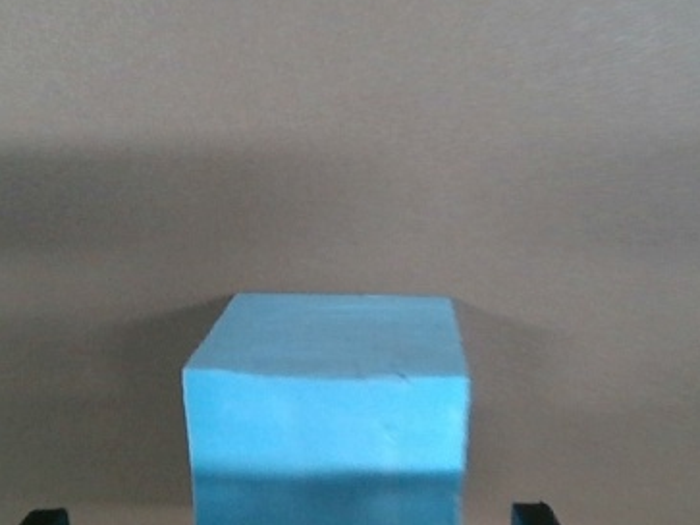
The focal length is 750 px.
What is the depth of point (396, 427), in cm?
14.0
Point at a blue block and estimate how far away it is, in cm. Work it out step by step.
Pixel: (326, 402)
Endpoints: (190, 452), (466, 456)
Size in pixels = sqrt((466 - 190)^2 + (456 - 452)^2) = 276 px
Actual size ≈ 5.3 cm
Distance from the camera = focal length * actual size / size in pixels = 750 * 5.3 / 276 = 14.4 cm
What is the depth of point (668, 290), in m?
0.204
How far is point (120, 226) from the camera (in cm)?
21.0
